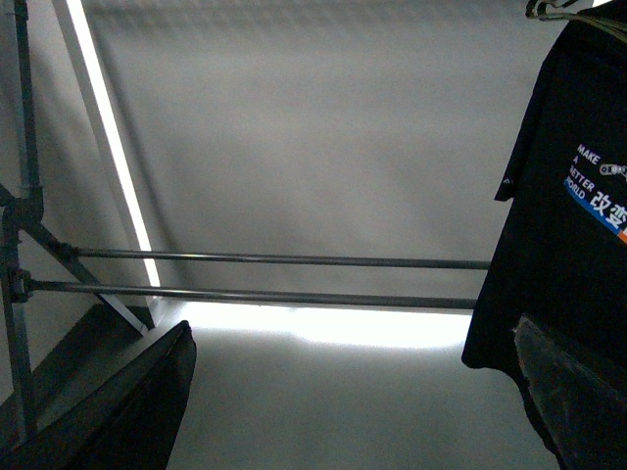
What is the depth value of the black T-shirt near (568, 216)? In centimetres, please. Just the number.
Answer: 68.0
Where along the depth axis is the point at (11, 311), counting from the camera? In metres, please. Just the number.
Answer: 1.051
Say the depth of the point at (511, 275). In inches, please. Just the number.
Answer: 31.0
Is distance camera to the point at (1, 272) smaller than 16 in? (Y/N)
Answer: N
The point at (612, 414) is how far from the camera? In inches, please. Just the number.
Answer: 2.8
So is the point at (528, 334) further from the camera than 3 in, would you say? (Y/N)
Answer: Y
